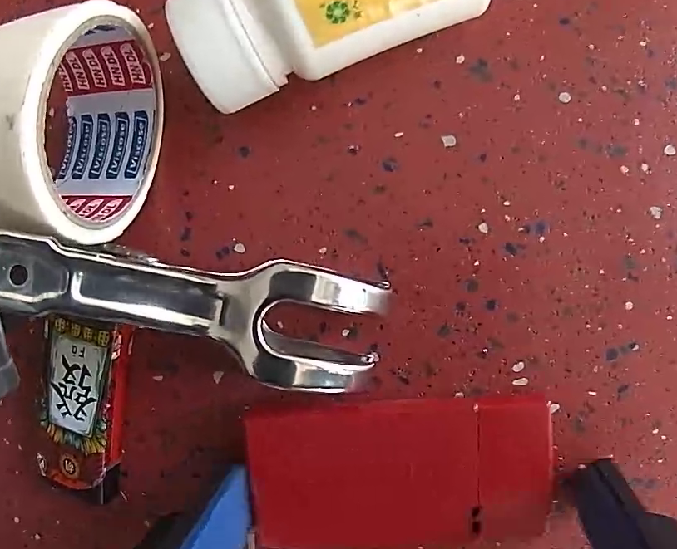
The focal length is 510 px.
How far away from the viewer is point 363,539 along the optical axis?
3.75 inches

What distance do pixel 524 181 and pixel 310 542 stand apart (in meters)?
0.09

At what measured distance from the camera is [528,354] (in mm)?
102

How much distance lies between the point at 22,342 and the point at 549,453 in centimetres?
13.5

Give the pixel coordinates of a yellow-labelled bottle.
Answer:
[328, 2]

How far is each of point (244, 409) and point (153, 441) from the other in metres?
0.03

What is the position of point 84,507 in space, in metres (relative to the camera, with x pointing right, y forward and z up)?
(-0.072, 0.118, -0.061)

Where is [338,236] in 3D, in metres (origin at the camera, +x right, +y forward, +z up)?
(0.000, 0.109, 0.008)

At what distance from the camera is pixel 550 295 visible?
0.10m

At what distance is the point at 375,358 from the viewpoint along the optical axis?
0.11 meters

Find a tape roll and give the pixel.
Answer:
(46, 125)

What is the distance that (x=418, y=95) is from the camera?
10.8 cm

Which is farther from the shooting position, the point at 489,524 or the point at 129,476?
the point at 129,476

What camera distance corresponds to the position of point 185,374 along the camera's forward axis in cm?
11.4

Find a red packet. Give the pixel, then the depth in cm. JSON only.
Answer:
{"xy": [78, 399], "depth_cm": 11.0}

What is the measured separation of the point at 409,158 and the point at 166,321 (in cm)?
5.9

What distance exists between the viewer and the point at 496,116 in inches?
4.13

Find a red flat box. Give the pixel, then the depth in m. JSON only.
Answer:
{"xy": [400, 473], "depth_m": 0.095}

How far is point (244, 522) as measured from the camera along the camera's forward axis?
99 millimetres
